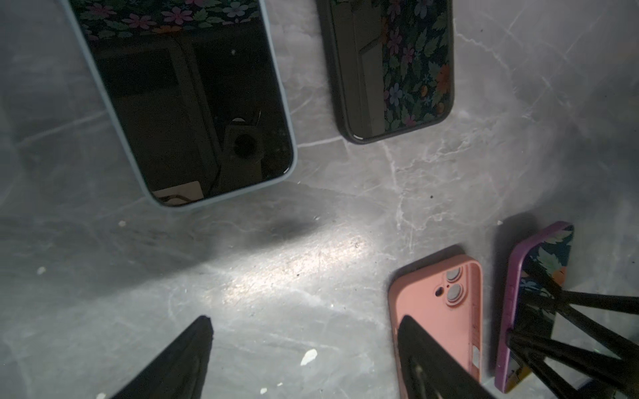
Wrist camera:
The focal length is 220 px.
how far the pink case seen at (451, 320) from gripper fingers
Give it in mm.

About 157 mm straight-line.

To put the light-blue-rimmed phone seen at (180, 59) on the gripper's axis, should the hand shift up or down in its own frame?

Go up.

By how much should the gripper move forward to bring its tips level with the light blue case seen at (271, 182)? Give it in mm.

I'd say 47 mm.

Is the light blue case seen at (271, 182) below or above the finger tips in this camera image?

The light blue case seen at (271, 182) appears above the finger tips in the camera image.

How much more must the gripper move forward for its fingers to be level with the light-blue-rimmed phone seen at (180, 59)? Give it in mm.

Roughly 53 mm.

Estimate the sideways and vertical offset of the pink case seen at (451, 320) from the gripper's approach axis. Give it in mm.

The in-plane displacement from the gripper axis to the pink case seen at (451, 320) amounts to 122 mm right and 77 mm down.

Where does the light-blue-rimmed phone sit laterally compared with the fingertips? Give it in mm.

Estimate: 54 mm left.

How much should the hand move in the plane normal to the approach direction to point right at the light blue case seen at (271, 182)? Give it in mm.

Move the gripper 17 mm left and 44 mm up.

